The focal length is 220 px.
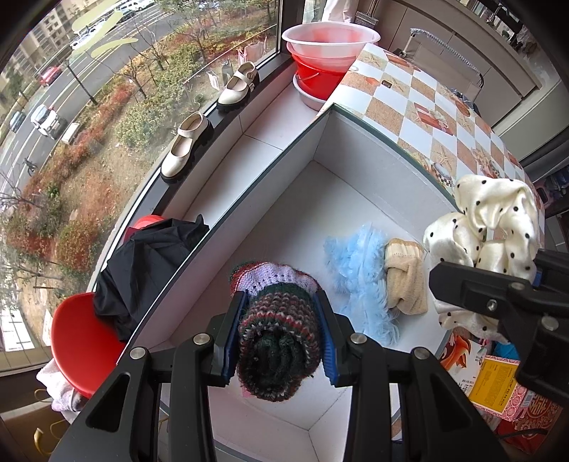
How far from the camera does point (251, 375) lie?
8.6 centimetres

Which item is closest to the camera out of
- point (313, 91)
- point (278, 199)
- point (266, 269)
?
point (266, 269)

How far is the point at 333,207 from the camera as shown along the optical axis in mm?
248

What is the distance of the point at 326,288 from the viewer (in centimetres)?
22.8

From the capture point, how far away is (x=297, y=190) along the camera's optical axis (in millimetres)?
250

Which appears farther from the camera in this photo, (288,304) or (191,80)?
(191,80)

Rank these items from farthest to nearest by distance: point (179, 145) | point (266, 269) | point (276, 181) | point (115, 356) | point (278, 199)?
1. point (179, 145)
2. point (115, 356)
3. point (278, 199)
4. point (276, 181)
5. point (266, 269)

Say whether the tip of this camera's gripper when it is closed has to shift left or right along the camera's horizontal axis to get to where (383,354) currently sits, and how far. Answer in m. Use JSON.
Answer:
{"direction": "right", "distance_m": 0.039}

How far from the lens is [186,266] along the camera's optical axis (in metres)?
0.13

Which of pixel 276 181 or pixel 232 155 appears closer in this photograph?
pixel 276 181

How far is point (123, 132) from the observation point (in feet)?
5.01

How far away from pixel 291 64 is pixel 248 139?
1.622 ft

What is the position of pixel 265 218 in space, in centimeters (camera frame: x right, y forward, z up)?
(-1.5, 24.0, 2.7)

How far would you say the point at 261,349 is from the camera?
0.08 meters

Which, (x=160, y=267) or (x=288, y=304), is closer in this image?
(x=288, y=304)

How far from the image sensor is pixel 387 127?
0.937 feet

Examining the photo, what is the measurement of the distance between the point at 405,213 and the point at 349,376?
218 mm

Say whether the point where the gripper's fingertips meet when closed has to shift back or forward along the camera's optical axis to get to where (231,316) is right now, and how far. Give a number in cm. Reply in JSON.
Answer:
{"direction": "back", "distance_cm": 3.8}

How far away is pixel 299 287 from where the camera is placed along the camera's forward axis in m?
0.11

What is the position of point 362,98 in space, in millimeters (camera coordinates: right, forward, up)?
(141, 293, 244)

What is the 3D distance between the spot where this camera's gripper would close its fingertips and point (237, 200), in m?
0.07

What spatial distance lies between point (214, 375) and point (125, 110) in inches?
106.84

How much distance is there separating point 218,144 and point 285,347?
2.702 ft

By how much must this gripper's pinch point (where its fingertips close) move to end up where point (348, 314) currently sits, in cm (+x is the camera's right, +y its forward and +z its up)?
(6.8, 6.8, -3.5)

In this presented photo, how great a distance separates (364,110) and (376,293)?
0.928ft

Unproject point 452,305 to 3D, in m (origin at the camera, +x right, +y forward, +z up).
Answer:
(0.082, 0.076, -0.030)

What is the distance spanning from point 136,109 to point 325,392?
2.62 metres
